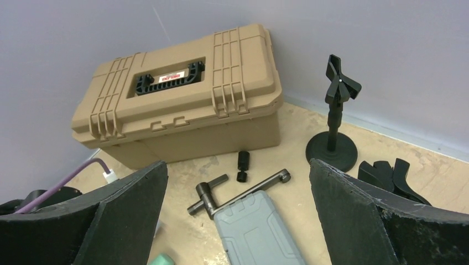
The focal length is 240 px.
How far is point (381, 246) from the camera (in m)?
0.071
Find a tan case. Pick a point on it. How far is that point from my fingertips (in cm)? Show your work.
Where the fingertips would meet: at (235, 178), depth ~ 14.8 cm
Tan case: at (206, 118), depth ~ 44.8 cm
Ahead = object depth - fingertip depth = 44.8 - 14.8 = 30.0 cm
Right of the fingertips ~ -6.0 cm
Down from the fingertips ~ -5.9 cm
Straight-line distance = sqrt(ahead**2 + right**2 + down**2) = sqrt(30.0**2 + (-6.0)**2 + (-5.9)**2) = 31.2 cm
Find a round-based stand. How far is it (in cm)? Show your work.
Position in the image: (340, 158)
Edge pixels: (308, 142), (357, 157)
Apparent size = sqrt((357 - 308)**2 + (157 - 142)**2) = 51 px
Actual size ~ 10.8 cm
Distance = focal length * actual size / apparent size = 240 * 10.8 / 51 = 50.8 cm
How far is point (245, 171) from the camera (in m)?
0.565
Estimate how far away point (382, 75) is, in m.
0.465
